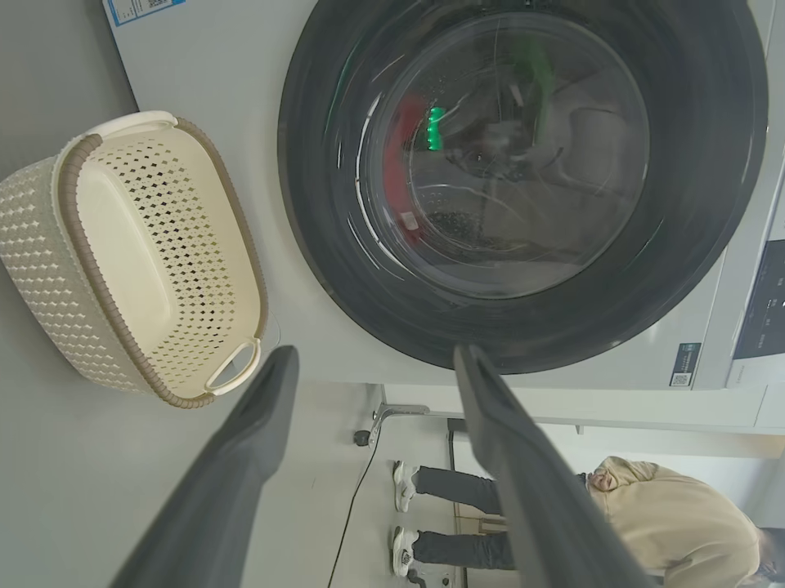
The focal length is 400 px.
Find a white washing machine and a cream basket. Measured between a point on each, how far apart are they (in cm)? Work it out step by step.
White washing machine: pixel (549, 178), depth ≈ 38.5 cm
Cream basket: pixel (116, 223), depth ≈ 41.8 cm
Gap in the image plane ≈ 44.3 cm
Depth gap = 41.8 - 38.5 = 3.3 cm
Total distance = √(gap in the image plane² + depth gap²) = √(44.3² + 3.3²) = 44.4 cm
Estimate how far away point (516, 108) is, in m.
0.363
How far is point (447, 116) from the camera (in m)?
0.383
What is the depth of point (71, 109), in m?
0.375
